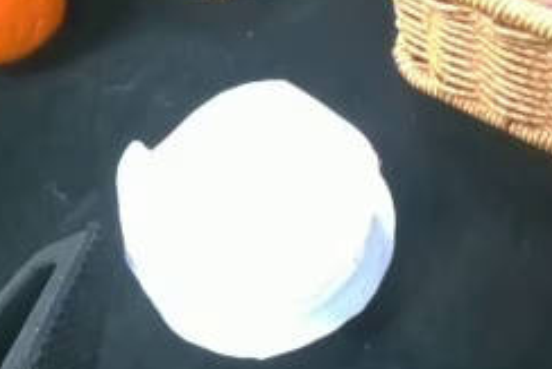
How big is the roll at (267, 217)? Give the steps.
True span ≈ 9.9 cm
Endpoints: (143, 287), (376, 157)
Span in the image = √((376 − 143)² + (287 − 157)²) = 267 px
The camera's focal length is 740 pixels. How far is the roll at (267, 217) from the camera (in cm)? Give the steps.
Depth = focal length × true span ÷ span in the image = 740 × 9.9 ÷ 267 = 27.4 cm
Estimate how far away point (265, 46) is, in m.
0.349
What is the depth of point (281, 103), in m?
0.286
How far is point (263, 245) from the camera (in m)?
0.264
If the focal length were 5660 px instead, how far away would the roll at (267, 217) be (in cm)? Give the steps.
Depth = focal length × true span ÷ span in the image = 5660 × 9.9 ÷ 267 = 209.9 cm
